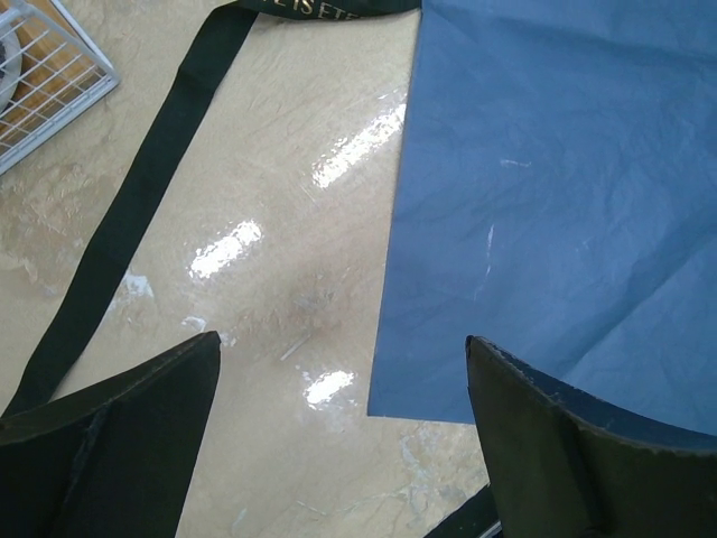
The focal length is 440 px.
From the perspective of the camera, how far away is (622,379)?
306 millimetres

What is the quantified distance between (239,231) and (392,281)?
0.103 meters

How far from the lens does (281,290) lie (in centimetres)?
27.8

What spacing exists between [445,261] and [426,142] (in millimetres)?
78

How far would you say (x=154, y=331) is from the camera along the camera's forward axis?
27.1 cm

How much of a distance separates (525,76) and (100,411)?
0.985ft

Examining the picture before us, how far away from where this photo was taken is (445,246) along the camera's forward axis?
288 mm

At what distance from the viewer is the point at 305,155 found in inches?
10.78

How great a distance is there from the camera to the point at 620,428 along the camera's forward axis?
0.073m

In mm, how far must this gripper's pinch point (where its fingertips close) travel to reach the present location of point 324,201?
148

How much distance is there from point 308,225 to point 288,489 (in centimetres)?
17.4

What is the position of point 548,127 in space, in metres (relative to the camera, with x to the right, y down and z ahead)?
(0.122, -0.097, 0.290)

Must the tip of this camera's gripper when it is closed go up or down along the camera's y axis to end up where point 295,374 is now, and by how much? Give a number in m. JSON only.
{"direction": "down", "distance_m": 0.042}

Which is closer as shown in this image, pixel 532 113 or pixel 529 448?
pixel 529 448

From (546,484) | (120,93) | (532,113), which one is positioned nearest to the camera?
(546,484)

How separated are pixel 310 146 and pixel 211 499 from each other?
23.7 centimetres

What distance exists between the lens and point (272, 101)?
0.270m

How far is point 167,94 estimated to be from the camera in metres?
0.262

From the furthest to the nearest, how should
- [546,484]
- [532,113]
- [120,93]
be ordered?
[532,113] → [120,93] → [546,484]

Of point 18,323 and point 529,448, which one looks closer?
point 529,448

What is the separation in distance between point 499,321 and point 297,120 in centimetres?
18.6

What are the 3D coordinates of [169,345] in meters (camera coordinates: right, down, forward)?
(-0.123, 0.046, 0.273)

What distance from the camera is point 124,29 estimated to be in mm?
257

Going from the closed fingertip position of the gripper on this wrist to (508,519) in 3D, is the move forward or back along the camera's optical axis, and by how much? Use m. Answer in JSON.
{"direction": "back", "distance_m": 0.041}

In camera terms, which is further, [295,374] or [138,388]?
[295,374]

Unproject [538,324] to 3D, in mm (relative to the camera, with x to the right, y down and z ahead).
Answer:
(118, 35, 298)

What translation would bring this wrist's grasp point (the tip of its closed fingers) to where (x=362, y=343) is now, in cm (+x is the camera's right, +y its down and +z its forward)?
(0.6, 2.2, 13.8)
